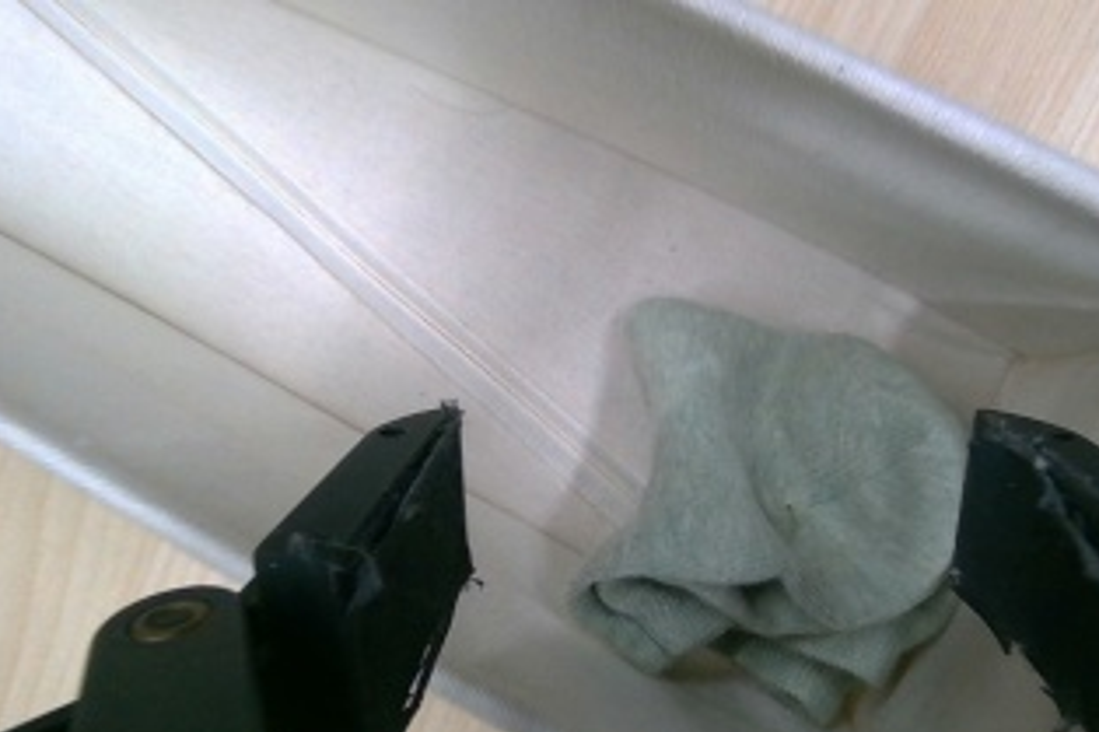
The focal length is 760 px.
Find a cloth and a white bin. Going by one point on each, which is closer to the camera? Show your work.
Cloth: at (775, 565), depth ≈ 14.3 cm
White bin: at (274, 229), depth ≈ 21.1 cm
Depths: 14.3 < 21.1
Closer: cloth
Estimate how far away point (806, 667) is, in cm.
15.2
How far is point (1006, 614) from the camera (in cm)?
8.9
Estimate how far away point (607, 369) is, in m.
0.202
